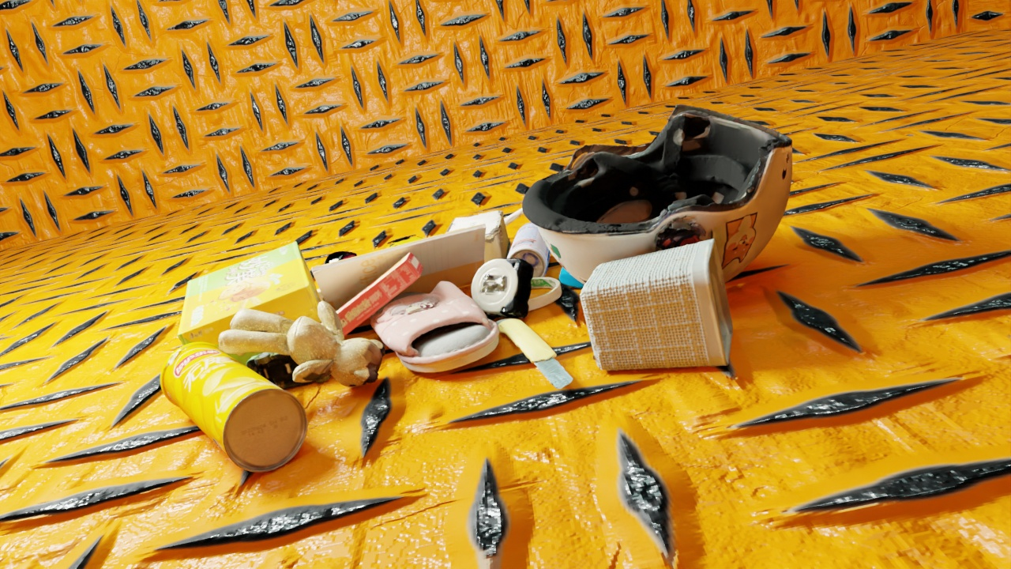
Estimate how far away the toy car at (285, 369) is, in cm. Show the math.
Endpoints: (255, 356), (322, 382)
Actual span ~ 7.6 cm
Span in pixels = sqrt((322 - 255)**2 + (382 - 356)**2) = 72 px
Focal length ~ 720 px
Depth = focal length * actual span / span in pixels = 720 * 7.6 / 72 = 76.0 cm
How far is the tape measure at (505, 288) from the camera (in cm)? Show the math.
Endpoints: (471, 288), (531, 288)
Actual span ~ 6.7 cm
Span in pixels = 531 - 471 = 60 px
Depth = focal length * actual span / span in pixels = 720 * 6.7 / 60 = 80.4 cm
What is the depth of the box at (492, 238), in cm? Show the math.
Endpoints: (447, 232), (507, 232)
Actual span ~ 8.9 cm
Span in pixels = 507 - 447 = 60 px
Depth = focal length * actual span / span in pixels = 720 * 8.9 / 60 = 106.8 cm
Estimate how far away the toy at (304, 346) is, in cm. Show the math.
Endpoints: (218, 338), (383, 345)
Actual span ~ 16.0 cm
Span in pixels = sqrt((383 - 218)**2 + (345 - 338)**2) = 165 px
Depth = focal length * actual span / span in pixels = 720 * 16.0 / 165 = 69.8 cm
